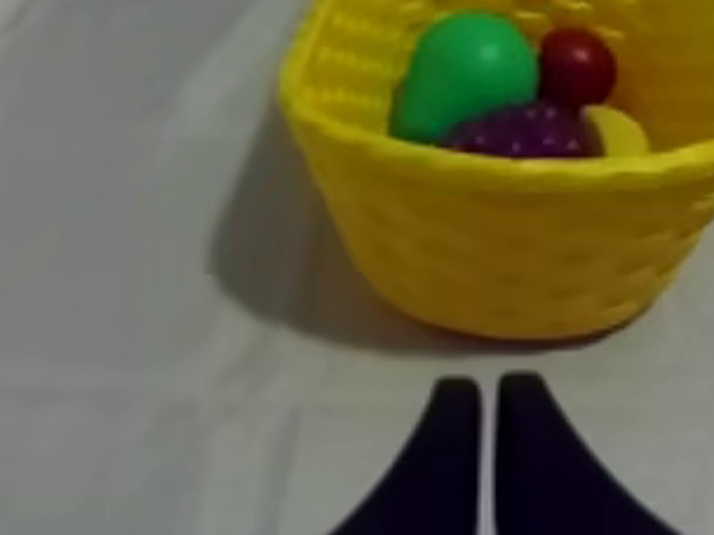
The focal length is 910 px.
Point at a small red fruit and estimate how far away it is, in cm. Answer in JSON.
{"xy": [574, 55], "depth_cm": 47.9}
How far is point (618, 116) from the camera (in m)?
0.457
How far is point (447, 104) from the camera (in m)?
0.457
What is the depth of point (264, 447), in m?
0.353
